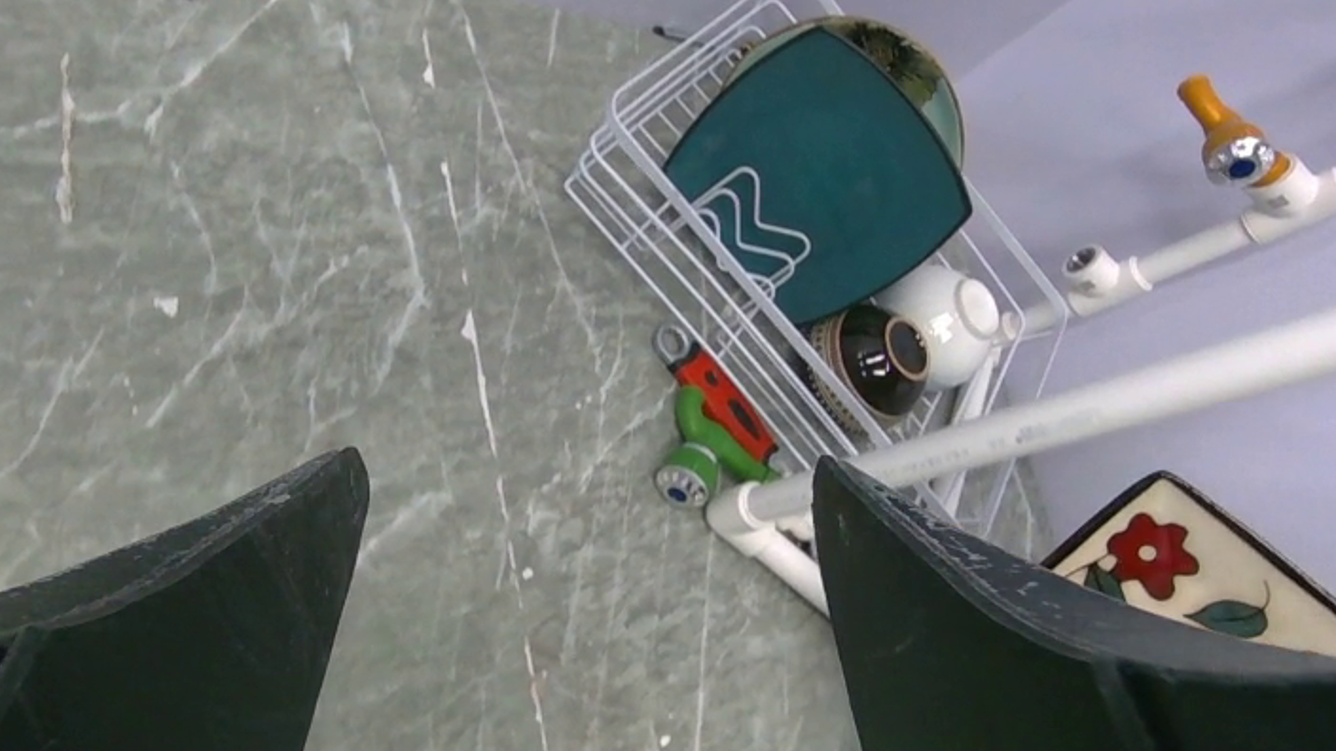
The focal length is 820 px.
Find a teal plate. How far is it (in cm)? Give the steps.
Pixel: (810, 120)
Edges: (738, 78), (900, 273)
Size in the image = √((900 - 738)² + (273 - 78)²) = 254 px
Actual size ≈ 18.2 cm
Distance from the camera = focal length × actual size / size in the image = 820 × 18.2 / 254 = 58.8 cm
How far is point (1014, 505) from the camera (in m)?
0.810
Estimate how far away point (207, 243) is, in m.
0.471
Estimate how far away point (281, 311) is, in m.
0.481
